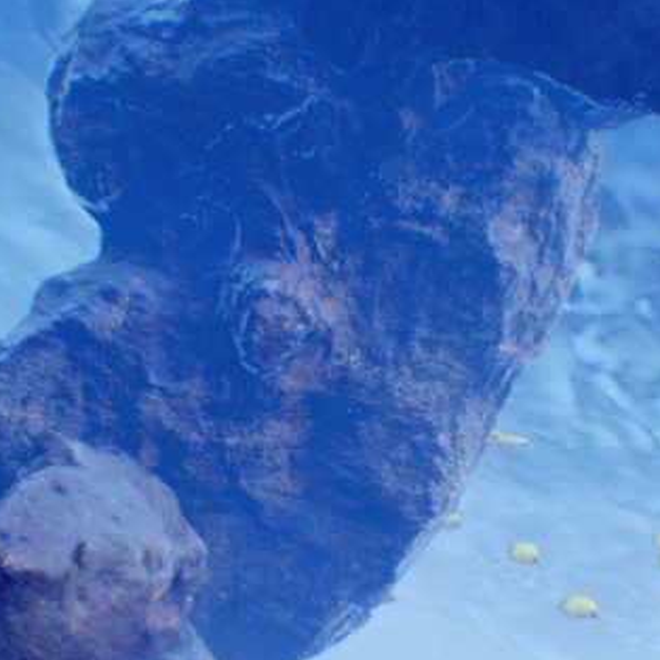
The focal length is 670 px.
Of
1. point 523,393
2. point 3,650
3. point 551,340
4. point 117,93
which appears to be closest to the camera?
point 3,650

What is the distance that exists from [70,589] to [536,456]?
16.1 meters

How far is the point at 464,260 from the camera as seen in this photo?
8.70 metres

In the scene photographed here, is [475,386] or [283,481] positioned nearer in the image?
[283,481]

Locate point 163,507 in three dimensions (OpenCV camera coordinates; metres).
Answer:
(-1.92, 2.06, 7.50)

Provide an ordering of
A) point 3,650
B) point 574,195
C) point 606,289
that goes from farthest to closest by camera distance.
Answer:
1. point 606,289
2. point 574,195
3. point 3,650

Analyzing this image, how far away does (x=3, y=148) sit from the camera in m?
17.9

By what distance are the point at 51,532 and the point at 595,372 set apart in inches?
500

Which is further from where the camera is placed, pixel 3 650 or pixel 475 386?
pixel 475 386

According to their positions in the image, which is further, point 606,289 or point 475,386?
point 606,289

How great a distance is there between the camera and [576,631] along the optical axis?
3202cm

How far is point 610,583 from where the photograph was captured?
2478cm

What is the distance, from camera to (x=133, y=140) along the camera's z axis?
319 inches

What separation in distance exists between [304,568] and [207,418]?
271 centimetres

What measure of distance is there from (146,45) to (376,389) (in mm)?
4763

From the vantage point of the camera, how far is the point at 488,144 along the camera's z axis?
8.64 metres

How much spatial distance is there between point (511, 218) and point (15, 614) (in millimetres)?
7232

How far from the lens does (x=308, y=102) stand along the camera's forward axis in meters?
7.91

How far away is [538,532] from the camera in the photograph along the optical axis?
933 inches

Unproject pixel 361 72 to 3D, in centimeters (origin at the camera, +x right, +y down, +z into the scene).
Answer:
(33, -272, 790)

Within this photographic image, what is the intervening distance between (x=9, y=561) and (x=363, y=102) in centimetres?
610

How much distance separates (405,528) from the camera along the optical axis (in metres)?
8.89

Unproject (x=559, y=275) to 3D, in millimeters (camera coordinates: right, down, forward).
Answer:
(3180, -684, 9672)
